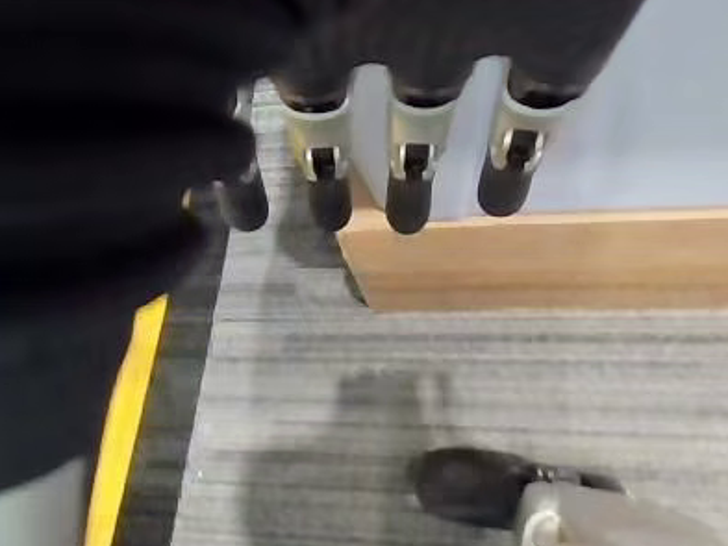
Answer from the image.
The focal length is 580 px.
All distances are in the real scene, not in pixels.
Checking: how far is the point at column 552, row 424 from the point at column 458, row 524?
0.133 meters or so.
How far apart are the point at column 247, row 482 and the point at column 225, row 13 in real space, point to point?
~0.609 meters
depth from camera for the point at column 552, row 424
Approximately 0.586 meters.
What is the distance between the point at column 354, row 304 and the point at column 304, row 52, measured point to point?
About 0.573 meters apart.
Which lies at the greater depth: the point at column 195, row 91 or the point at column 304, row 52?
The point at column 304, row 52 is further away.
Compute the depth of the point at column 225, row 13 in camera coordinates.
Depth: 0.060 meters.
